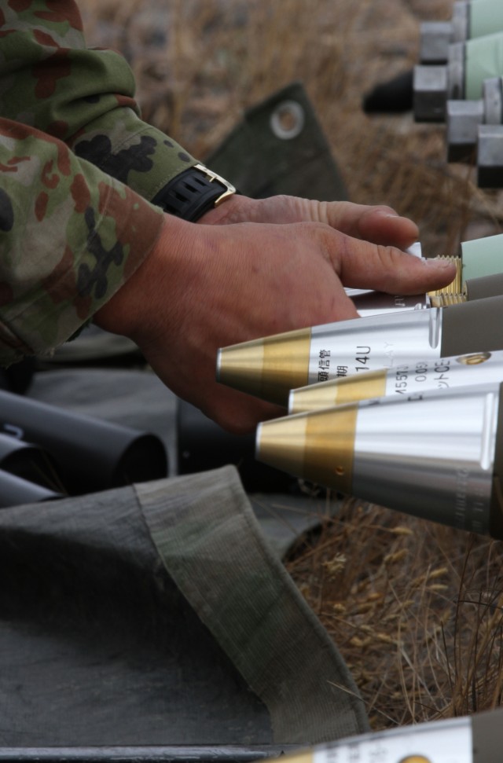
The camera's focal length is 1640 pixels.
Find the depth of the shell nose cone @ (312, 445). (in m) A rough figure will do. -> around 0.67 metres
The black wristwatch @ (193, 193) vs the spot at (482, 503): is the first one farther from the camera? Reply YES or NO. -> YES
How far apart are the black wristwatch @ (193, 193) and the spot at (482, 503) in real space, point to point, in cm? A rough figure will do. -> around 38 centimetres
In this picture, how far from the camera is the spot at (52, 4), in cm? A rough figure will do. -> around 97 centimetres
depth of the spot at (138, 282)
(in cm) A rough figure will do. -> around 84 centimetres
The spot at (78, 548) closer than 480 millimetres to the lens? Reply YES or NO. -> NO
